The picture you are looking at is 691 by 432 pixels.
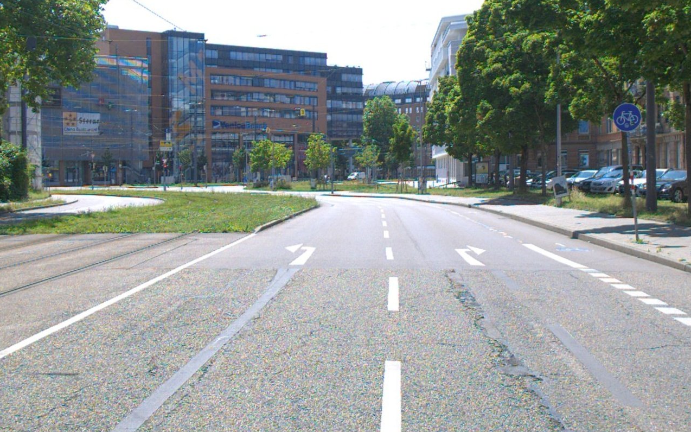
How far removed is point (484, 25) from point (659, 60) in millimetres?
27040

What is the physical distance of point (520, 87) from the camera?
149 feet

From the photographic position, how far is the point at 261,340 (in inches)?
320

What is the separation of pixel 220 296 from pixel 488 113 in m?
38.0

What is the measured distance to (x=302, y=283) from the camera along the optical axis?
12055mm

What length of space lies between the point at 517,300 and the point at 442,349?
130 inches

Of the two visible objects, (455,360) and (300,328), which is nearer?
(455,360)

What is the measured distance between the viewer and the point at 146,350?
768cm

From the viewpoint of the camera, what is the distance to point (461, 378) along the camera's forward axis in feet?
21.4

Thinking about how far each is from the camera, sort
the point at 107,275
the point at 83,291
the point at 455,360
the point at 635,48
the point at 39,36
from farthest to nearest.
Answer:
1. the point at 39,36
2. the point at 635,48
3. the point at 107,275
4. the point at 83,291
5. the point at 455,360

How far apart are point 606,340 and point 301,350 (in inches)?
112

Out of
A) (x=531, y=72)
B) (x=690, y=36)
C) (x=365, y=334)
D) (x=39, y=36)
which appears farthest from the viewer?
(x=531, y=72)

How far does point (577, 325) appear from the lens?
8.92m

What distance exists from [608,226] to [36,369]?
2010 centimetres

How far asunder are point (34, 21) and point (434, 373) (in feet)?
99.8

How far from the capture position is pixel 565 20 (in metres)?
26.0

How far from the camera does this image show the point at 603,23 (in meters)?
23.8

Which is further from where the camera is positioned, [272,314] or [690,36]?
[690,36]

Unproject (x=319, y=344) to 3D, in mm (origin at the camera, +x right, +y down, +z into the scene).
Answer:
(-232, 1089, 7858)

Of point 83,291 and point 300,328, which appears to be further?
point 83,291

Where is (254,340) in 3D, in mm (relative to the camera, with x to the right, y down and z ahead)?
(-834, 1085, 8109)

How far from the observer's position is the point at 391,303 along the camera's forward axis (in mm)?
10398

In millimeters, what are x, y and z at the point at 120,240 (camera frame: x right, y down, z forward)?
(-5278, 550, 20660)
